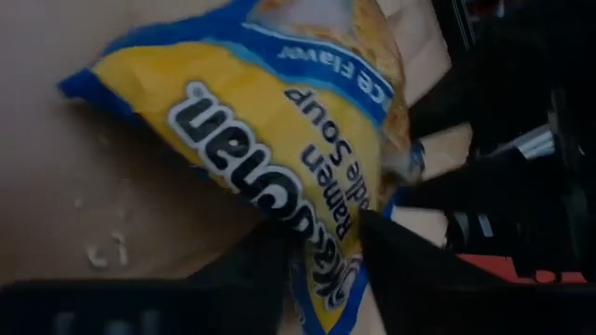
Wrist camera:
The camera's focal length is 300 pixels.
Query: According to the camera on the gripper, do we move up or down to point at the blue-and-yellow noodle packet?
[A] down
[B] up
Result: B
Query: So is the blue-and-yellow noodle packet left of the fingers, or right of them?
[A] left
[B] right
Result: A
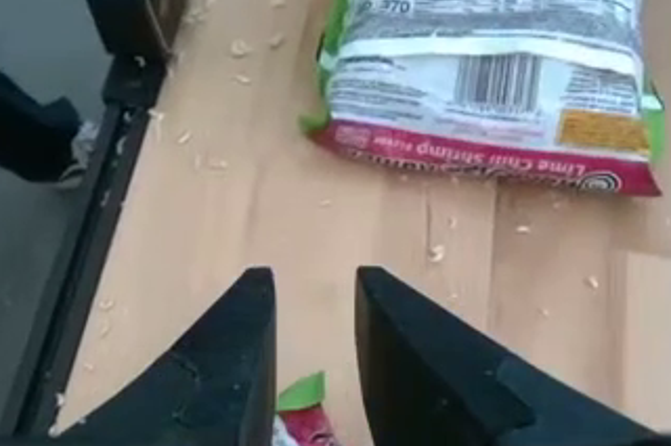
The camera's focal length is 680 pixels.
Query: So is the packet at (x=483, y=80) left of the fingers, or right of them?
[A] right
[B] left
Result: A
